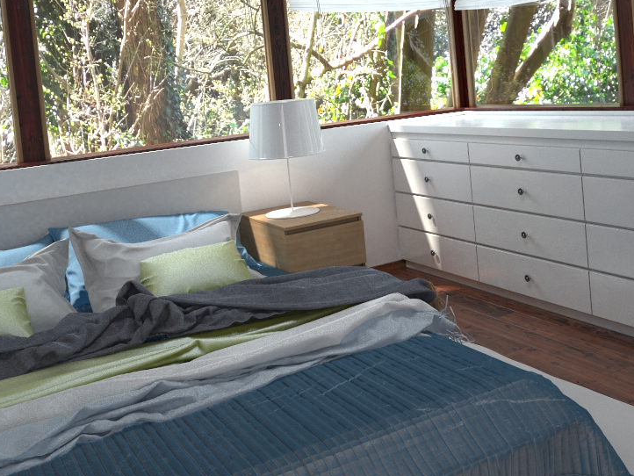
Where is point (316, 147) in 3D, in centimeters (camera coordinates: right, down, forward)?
(0, -46, 385)

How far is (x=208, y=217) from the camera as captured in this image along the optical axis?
396cm

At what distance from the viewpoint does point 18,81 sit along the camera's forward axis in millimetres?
3751

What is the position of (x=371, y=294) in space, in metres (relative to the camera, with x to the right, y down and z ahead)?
(0.20, 0.20, 2.84)

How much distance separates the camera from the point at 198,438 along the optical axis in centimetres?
214

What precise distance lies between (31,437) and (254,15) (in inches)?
110

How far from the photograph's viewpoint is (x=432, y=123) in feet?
14.4

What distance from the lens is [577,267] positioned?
344cm

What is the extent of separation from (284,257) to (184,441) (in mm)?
1671

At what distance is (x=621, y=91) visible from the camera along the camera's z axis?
151 inches

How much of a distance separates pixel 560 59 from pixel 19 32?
2864 millimetres

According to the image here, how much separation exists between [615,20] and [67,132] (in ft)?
9.39

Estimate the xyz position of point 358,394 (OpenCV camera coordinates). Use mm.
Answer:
(122, 438, 2279)

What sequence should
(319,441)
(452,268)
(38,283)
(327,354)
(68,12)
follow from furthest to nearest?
(452,268)
(68,12)
(38,283)
(327,354)
(319,441)

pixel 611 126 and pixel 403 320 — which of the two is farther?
pixel 611 126

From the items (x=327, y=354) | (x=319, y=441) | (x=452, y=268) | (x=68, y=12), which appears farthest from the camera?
(x=452, y=268)

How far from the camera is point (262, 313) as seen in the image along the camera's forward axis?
2.77 m

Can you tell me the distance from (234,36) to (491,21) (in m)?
1.62

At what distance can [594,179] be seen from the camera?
10.6 feet

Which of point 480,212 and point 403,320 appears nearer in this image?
point 403,320

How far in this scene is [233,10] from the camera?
13.7 feet

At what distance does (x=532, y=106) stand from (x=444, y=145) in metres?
0.68
